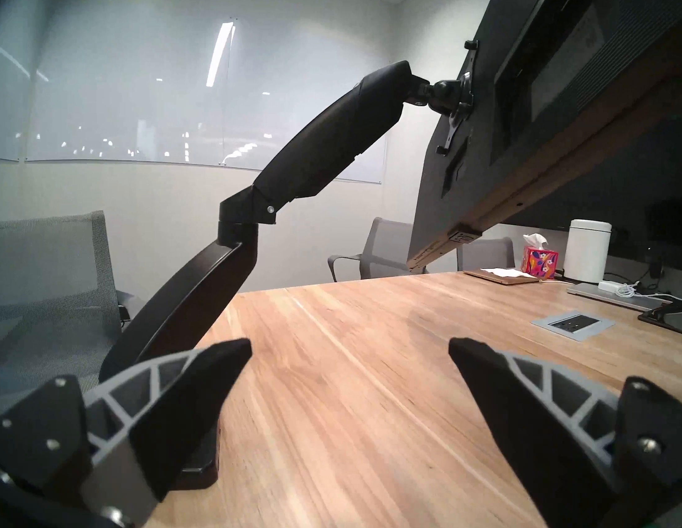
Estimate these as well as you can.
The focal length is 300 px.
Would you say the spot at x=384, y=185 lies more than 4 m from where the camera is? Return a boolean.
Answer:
False
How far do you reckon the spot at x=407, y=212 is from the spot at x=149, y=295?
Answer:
About 2.28 m, straight-line.
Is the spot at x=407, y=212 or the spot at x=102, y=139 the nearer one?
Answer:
The spot at x=102, y=139 sits closer.
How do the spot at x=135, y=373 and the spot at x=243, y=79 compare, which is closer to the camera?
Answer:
I'd say the spot at x=135, y=373.
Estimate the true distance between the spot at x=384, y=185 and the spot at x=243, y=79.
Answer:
~1.57 m
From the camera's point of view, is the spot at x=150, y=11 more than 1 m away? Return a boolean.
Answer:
True
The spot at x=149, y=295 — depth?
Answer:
I'd estimate 2.22 m.
